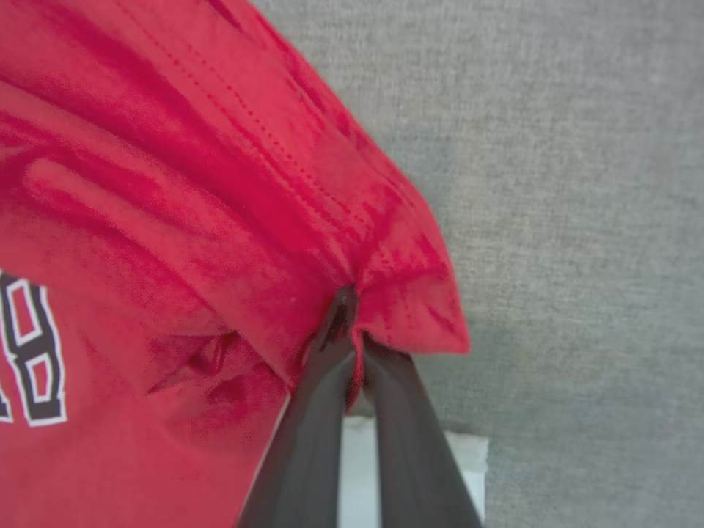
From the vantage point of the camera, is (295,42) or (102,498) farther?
(102,498)

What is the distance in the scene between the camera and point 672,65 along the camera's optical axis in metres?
0.09

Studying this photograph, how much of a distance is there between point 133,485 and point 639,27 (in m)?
0.20

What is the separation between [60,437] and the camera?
0.12 metres

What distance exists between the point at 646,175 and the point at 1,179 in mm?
178

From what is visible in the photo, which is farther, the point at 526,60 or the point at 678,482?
the point at 678,482

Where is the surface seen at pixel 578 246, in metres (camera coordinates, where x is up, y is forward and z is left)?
(0.005, 0.097, -0.061)

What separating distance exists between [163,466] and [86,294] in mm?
64

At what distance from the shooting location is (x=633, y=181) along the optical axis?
9.2cm

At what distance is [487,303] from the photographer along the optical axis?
101 mm

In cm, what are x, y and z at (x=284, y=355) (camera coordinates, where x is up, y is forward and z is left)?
(-2.5, 9.8, 1.8)

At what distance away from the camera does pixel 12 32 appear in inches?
3.49

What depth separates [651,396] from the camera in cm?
10.6

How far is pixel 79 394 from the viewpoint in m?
0.12

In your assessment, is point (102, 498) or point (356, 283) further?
point (102, 498)

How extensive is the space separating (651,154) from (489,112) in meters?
0.04

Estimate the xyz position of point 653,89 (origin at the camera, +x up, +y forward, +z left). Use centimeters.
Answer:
(4.4, 8.8, -7.5)

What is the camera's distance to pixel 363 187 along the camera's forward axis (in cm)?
9.1

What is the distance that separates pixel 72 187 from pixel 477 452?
14.0cm

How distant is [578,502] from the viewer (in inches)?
4.58

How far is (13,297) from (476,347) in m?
0.14
